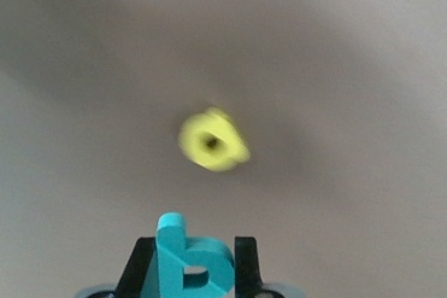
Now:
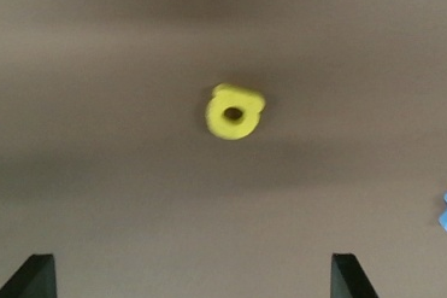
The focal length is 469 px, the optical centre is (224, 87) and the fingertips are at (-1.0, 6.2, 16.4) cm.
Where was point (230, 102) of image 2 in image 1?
[218, 131]
